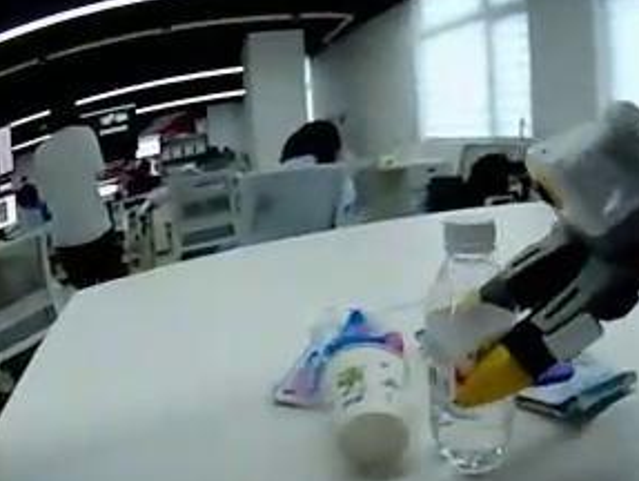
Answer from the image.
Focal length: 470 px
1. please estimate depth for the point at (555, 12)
About 281 cm.
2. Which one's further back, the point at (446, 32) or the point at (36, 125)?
The point at (36, 125).
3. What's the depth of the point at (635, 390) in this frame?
It's roughly 34 cm from the lens.
